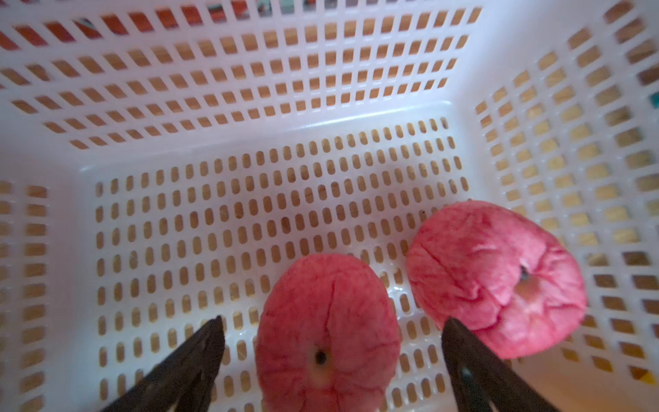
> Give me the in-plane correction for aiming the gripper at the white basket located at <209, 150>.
Left 8.7 cm and up 4.3 cm
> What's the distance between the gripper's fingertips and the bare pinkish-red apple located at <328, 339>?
0.8 cm
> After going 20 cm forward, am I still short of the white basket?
No
